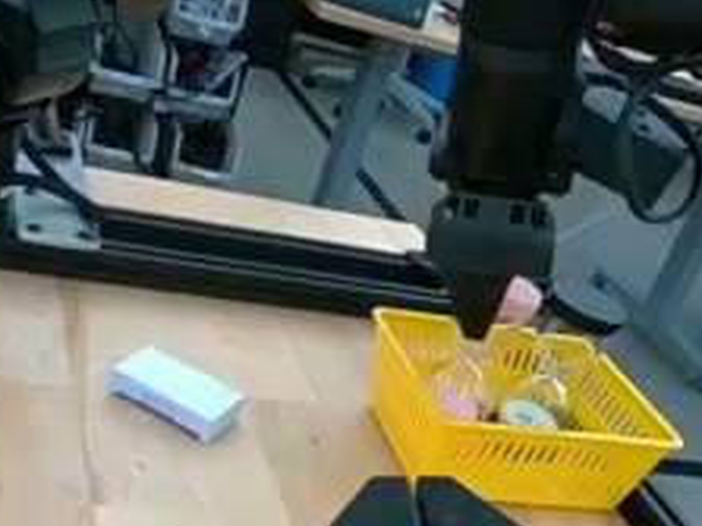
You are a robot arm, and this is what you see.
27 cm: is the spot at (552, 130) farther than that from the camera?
Yes.
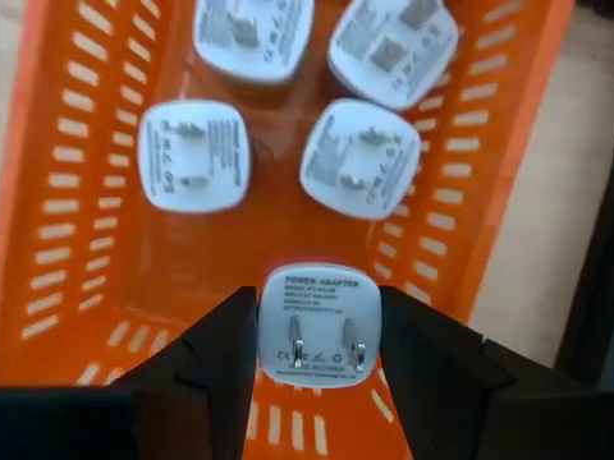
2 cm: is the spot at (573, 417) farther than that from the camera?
Yes.
